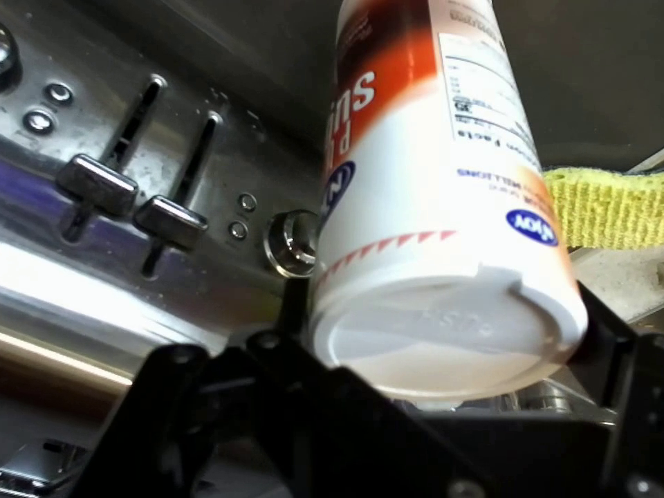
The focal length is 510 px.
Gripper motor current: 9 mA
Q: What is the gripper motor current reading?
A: The gripper motor current is 9 mA.
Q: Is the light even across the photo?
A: No, there are bright reflections on the shiny metal while other areas are dark.
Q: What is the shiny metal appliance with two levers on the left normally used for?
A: Toasting bread
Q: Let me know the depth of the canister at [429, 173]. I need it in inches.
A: approx. 5 in
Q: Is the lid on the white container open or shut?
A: The lid looks shut.
